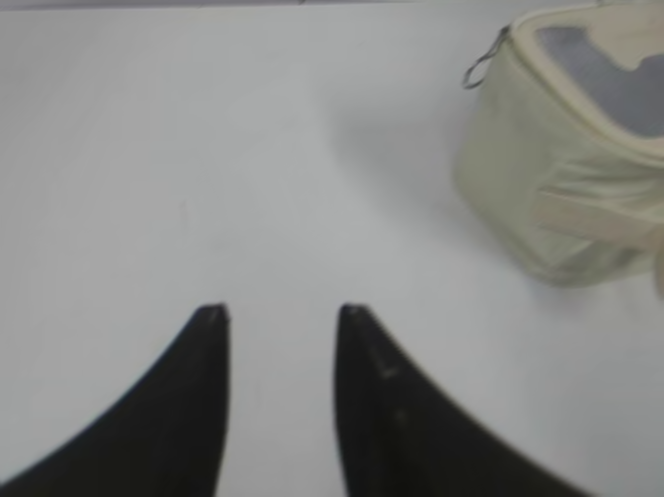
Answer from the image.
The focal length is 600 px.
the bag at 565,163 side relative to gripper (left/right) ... Right
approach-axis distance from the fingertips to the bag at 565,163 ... 9.0 inches
